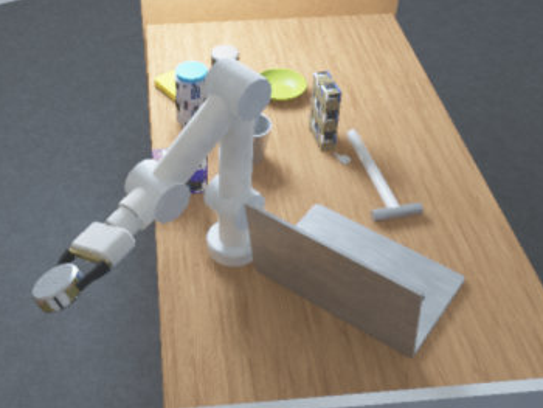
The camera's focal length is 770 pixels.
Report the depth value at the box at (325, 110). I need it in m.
about 1.77 metres
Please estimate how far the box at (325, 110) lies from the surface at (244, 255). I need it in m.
about 0.42 metres
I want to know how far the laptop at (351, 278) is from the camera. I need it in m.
about 1.36 metres
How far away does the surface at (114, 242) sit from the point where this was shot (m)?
about 1.29 metres
